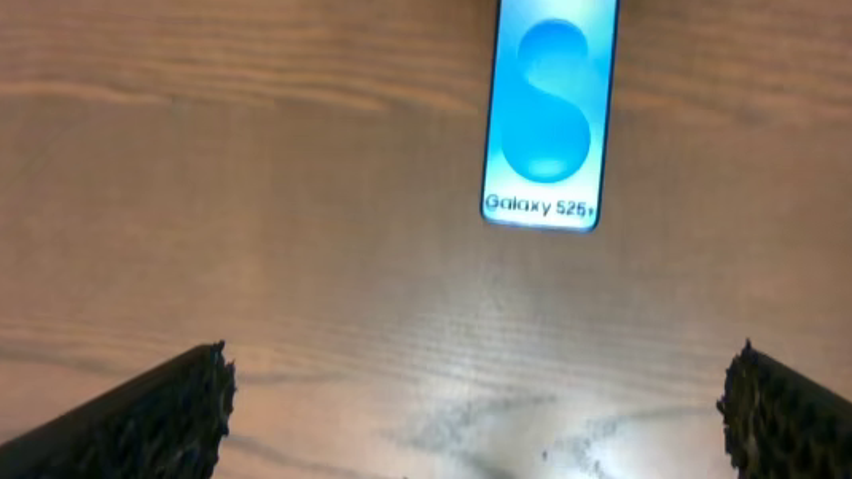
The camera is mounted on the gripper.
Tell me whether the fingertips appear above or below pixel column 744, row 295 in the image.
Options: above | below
below
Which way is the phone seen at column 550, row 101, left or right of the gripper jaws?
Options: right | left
right
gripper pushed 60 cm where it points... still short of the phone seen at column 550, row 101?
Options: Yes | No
No
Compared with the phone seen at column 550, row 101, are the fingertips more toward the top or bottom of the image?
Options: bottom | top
bottom
